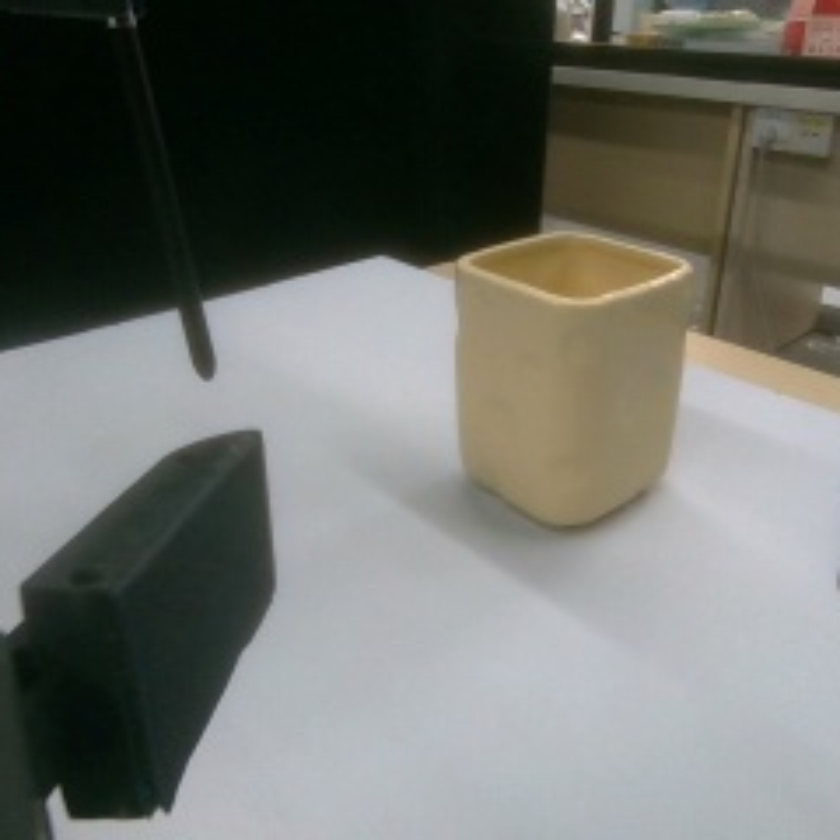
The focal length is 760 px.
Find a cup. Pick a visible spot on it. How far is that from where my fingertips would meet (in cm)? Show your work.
Where the fingertips would meet: pixel (545, 464), depth ≈ 11.2 cm
Cup: pixel (582, 341), depth ≈ 29.2 cm
Ahead = object depth - fingertip depth = 29.2 - 11.2 = 18.0 cm
Right of the fingertips ≈ 2.8 cm
Down from the fingertips ≈ -3.7 cm
Distance = √(ahead² + right² + down²) = √(18.0² + 2.8² + (-3.7)²) = 18.6 cm
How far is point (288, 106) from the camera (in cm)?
92.8
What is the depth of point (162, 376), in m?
0.480
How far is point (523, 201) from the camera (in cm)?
138.7
